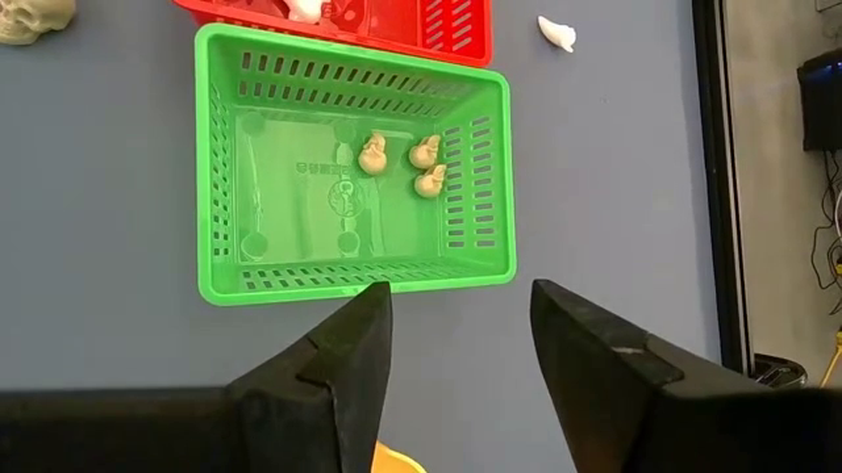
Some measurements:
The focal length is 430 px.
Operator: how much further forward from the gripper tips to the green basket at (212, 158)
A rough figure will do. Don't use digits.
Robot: Eight centimetres
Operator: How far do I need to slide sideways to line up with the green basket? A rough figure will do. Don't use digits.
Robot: Nine centimetres left
